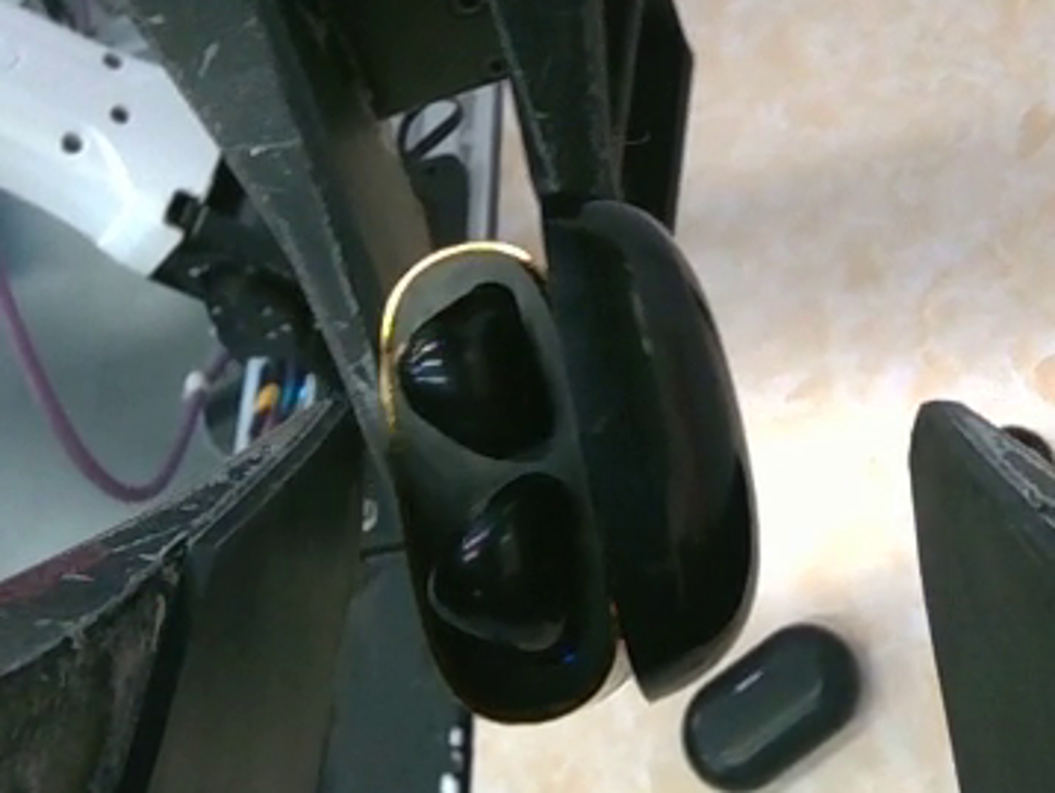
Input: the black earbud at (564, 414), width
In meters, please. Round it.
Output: About 0.04 m across.
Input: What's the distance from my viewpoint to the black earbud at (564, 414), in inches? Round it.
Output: The camera is 5 in from the black earbud at (564, 414).
